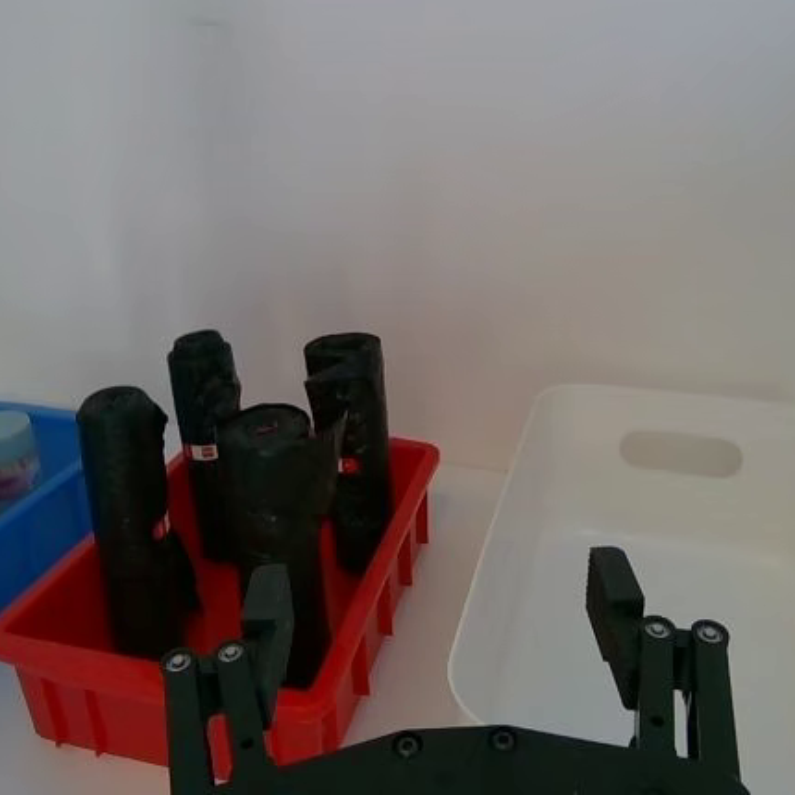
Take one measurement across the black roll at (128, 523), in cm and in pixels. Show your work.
Real size ~ 3.6 cm
Edge pixels: (95, 529), (166, 517)
Size in the image = sqrt((166 - 95)**2 + (529 - 517)**2) = 72 px
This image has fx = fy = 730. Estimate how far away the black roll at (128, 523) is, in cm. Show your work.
Depth = focal length * real size / size in the image = 730 * 3.6 / 72 = 36.5 cm
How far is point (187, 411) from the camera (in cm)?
45.6
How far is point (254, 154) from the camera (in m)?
0.572
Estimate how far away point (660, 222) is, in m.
0.506
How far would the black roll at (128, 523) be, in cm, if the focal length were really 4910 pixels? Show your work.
Depth = focal length * real size / size in the image = 4910 * 3.6 / 72 = 245.5 cm
